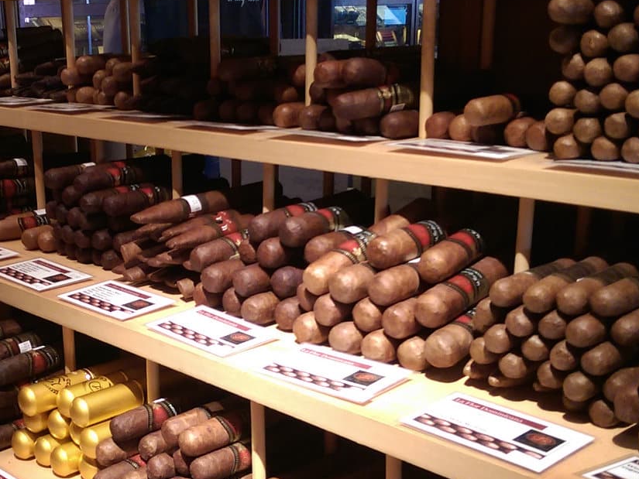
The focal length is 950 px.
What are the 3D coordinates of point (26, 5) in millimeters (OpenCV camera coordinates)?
(-1370, -1103, 4360)

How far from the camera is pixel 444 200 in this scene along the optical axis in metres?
2.23

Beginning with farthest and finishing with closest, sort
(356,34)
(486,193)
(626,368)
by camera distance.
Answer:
(356,34), (486,193), (626,368)

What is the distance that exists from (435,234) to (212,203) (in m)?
0.71

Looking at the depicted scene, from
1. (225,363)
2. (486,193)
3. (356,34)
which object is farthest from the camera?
(356,34)

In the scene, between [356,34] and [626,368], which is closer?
[626,368]

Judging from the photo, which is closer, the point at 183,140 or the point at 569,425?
the point at 569,425

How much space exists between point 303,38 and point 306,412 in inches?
70.4

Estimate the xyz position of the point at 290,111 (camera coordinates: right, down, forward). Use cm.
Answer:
(-7, -30, 225)

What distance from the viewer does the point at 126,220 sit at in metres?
2.59

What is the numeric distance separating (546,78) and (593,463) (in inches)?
41.1

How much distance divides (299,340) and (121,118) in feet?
2.86

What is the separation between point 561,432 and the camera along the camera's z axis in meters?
1.61

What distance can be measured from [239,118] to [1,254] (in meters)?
0.93

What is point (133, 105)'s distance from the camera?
2.65 meters

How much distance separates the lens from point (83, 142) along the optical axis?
12.3 feet

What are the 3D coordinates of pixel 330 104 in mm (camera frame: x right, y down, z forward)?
(20, -299, 2148)

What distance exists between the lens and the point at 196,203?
8.11 ft

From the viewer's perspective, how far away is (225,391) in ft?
8.31

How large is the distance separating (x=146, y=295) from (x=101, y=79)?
2.44 ft

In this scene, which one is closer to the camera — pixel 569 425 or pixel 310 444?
pixel 569 425

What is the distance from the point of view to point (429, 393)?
1.79 m

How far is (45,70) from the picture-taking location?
10.0ft
